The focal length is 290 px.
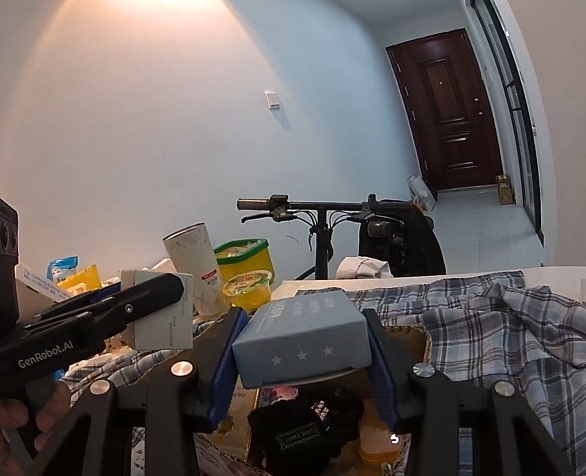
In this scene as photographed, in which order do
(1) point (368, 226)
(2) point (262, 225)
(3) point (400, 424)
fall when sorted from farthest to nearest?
(2) point (262, 225)
(1) point (368, 226)
(3) point (400, 424)

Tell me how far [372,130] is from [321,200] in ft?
3.842

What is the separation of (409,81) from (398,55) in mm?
415

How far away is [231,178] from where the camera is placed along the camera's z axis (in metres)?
1.122

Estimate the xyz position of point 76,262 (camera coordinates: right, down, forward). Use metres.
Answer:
(-0.562, 0.060, 0.586)

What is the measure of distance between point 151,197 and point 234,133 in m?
0.478

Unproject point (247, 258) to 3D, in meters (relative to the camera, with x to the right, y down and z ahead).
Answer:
(-0.085, 0.038, 0.539)

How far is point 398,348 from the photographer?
0.288 ft

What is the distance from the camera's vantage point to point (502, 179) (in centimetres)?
260.4

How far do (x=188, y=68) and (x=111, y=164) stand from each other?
0.514 m

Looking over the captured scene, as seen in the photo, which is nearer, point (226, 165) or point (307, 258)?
point (226, 165)

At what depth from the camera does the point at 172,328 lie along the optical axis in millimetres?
163

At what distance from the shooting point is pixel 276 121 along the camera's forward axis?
53.52 inches

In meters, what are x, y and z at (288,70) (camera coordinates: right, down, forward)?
(-0.032, -0.965, 1.455)

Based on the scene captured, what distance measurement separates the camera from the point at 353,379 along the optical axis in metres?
0.220

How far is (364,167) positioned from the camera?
213.7 centimetres

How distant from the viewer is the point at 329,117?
1775mm

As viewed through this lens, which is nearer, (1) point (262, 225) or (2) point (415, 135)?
(1) point (262, 225)

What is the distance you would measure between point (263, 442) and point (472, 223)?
2.877 metres

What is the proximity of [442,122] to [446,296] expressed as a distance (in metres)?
3.797

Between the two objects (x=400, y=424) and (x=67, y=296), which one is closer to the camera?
(x=400, y=424)

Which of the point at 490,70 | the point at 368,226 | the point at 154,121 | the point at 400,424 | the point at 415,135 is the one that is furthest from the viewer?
the point at 415,135

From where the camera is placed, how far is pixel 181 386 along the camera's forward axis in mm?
70
